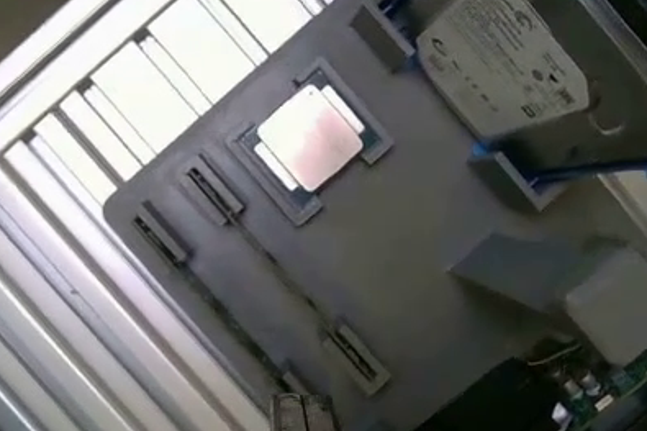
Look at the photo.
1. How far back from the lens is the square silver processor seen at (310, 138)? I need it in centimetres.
The camera is 31.8 cm from the square silver processor seen at (310, 138).
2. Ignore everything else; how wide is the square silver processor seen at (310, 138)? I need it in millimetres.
I'd estimate 50 mm.
